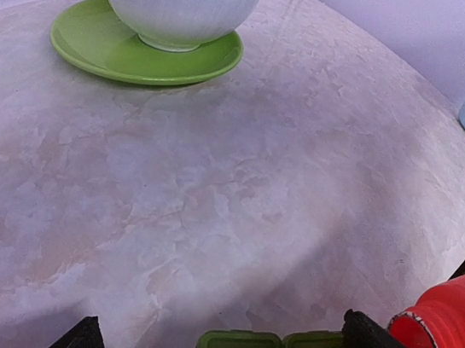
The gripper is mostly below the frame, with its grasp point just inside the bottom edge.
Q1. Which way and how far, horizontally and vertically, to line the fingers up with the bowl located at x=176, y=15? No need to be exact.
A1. Adjust 3 centimetres to the left and 11 centimetres up.

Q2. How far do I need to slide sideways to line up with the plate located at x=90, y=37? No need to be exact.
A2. Roughly 10 centimetres to the left for the plate located at x=90, y=37.

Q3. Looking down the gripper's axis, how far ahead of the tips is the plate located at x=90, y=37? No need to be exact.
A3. Looks like 16 centimetres.

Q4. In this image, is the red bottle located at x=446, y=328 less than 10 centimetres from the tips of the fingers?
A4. Yes

